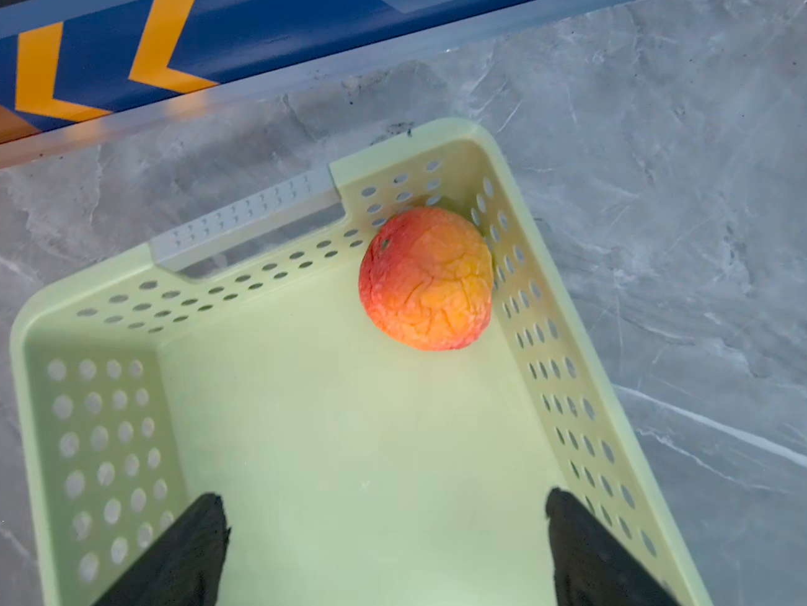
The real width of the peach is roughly 6.3 centimetres.
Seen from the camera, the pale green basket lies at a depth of 18.6 centimetres.
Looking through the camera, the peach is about 17.9 centimetres away.
